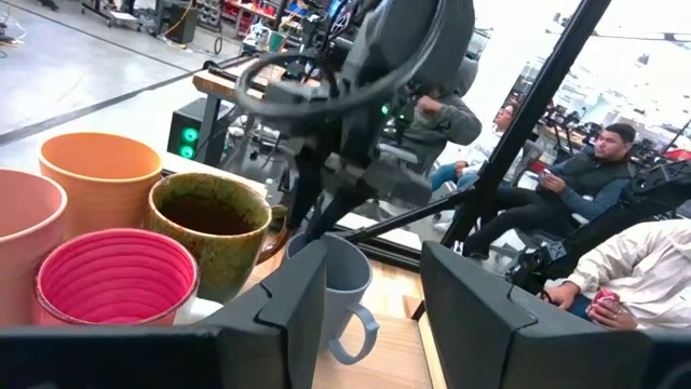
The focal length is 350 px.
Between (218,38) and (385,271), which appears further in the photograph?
(218,38)

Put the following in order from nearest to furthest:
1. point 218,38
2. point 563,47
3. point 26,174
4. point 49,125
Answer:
point 26,174, point 563,47, point 49,125, point 218,38

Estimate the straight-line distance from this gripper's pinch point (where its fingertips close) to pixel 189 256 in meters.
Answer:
0.18

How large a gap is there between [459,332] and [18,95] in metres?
3.74

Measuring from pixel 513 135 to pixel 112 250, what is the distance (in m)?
0.67

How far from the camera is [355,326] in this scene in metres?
0.39

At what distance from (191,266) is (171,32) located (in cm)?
626.4

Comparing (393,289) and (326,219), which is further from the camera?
(393,289)

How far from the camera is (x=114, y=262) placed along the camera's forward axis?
0.24 m

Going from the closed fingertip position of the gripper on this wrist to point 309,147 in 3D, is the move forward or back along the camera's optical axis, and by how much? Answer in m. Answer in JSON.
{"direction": "forward", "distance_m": 0.189}

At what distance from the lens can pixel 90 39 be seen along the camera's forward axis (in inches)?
173.32

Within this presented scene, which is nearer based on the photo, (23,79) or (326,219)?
(326,219)

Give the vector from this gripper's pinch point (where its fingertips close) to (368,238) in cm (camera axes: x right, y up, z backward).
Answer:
(3.8, -7.4, -69.5)

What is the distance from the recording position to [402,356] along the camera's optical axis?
38.8 cm

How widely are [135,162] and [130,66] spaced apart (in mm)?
4720

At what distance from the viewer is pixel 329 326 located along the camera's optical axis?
31.3cm

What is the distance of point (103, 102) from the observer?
3072 millimetres

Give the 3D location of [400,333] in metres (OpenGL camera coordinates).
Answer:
(0.062, -0.162, -0.417)

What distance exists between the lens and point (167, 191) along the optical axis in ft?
0.99

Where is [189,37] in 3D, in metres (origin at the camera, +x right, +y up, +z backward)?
(-2.449, 2.476, -5.361)

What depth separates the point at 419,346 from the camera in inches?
16.25

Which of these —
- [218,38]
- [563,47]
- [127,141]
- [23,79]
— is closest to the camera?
[127,141]

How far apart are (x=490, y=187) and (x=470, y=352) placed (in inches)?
27.67

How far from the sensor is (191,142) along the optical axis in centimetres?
215.7

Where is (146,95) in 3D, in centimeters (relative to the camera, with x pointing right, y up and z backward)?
(-206.0, 104.1, -354.4)

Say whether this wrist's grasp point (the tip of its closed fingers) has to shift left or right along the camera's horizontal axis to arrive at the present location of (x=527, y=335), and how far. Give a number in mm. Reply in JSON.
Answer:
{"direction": "right", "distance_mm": 18}

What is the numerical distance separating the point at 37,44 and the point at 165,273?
490.6cm
